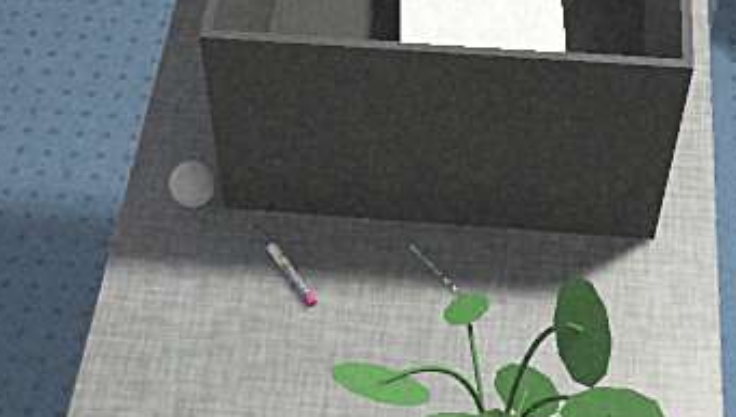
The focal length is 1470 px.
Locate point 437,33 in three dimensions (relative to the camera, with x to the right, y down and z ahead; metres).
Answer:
(0.067, -0.168, 1.435)

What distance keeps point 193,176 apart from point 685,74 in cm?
45.3

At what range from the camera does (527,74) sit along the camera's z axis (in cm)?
120.8

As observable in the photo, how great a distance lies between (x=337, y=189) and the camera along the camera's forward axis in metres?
1.34

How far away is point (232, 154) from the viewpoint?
4.341ft

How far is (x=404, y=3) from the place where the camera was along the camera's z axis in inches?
57.58

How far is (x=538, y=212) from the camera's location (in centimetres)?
134.1

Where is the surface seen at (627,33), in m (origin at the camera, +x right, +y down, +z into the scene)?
(0.264, -0.178, 1.519)

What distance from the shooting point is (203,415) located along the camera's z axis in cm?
123.9

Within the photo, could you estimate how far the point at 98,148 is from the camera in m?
2.69

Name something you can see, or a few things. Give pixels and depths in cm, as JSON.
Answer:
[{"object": "ball", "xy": [193, 184], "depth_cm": 135.4}]

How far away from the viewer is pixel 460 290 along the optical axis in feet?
4.31

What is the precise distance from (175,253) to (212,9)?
241 mm
